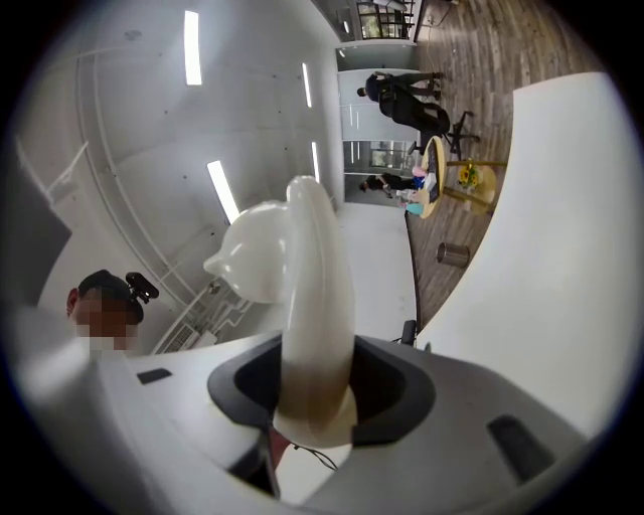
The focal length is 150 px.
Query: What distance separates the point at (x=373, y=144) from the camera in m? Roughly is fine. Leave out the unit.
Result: 3.9
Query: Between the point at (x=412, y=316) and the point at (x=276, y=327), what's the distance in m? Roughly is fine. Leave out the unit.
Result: 2.4
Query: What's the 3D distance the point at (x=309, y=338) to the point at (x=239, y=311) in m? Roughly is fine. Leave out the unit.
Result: 2.6
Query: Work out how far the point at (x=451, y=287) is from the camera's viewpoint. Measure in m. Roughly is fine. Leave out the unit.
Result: 1.5
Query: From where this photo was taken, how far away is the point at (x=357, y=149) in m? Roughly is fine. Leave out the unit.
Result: 4.2
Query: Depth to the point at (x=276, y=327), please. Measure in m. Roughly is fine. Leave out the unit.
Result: 2.4
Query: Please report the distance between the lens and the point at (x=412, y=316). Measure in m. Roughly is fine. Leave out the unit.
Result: 2.3
